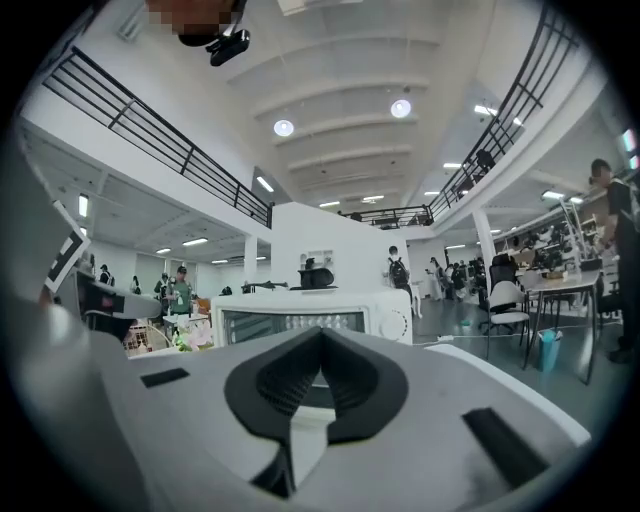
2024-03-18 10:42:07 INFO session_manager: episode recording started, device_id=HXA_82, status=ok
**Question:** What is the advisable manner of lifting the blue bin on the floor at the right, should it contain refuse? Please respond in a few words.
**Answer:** Upright, gripped by the rim.

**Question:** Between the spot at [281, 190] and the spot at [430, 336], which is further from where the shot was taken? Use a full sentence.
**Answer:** As for the spot at [430, 336] and the spot at [281, 190], the farther away is the spot at [281, 190].

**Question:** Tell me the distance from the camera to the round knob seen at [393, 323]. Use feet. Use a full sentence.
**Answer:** Relative to the camera, the round knob seen at [393, 323] sits at a depth of 0.7 ft.

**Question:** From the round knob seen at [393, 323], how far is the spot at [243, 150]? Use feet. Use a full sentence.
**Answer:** The round knob seen at [393, 323] and the spot at [243, 150] are 18.3 ft apart.

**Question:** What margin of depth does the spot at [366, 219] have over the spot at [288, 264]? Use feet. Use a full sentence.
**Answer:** The depth of the spot at [366, 219] minus the depth of the spot at [288, 264] comes out to 6.6 ft.

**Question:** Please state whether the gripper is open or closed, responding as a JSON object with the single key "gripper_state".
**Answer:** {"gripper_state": "closed"}

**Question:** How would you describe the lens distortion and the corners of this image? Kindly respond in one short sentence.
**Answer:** The image exhibits strong fisheye distortion, and its corners are dark.

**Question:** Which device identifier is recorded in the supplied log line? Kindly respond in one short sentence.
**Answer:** The recorded device identifier is HXA_82.

